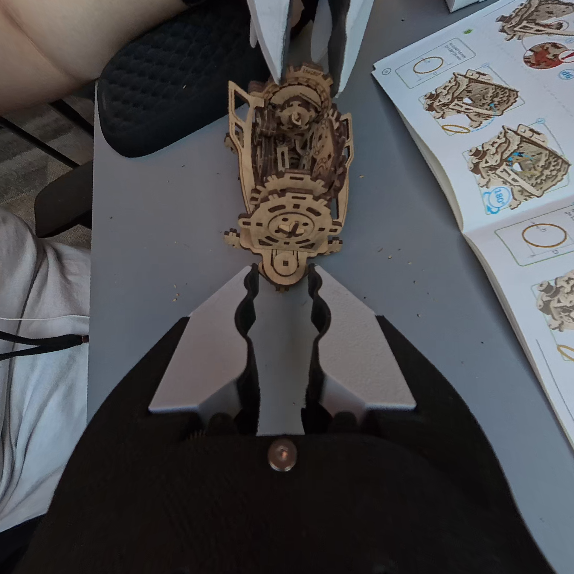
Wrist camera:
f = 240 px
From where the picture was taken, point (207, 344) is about 8.1 centimeters away.
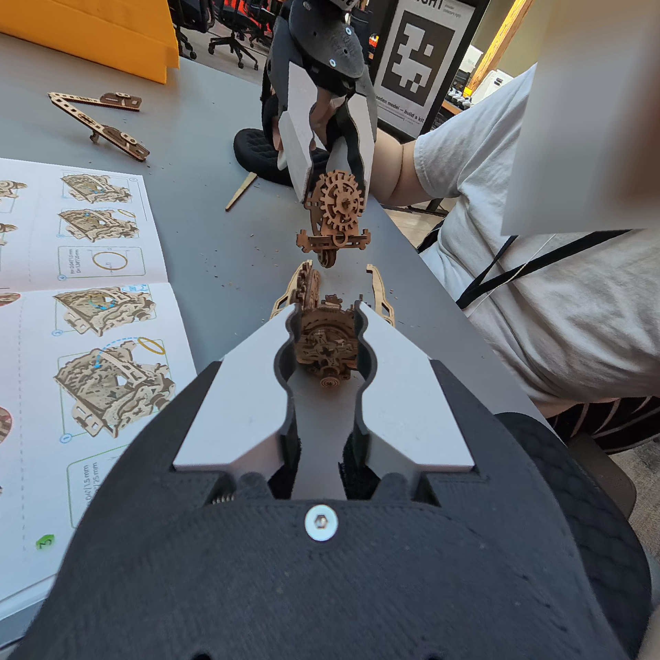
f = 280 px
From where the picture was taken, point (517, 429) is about 21.2 centimeters away.
